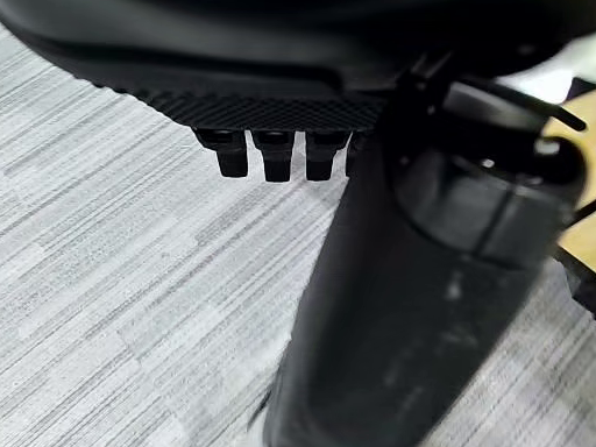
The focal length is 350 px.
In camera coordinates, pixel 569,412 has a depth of 533 mm.
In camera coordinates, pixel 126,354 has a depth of 598 mm.
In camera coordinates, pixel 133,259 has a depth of 670 mm.
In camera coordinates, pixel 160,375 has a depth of 583 mm.
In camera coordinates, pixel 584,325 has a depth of 581 mm.
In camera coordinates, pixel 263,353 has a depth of 589 mm.
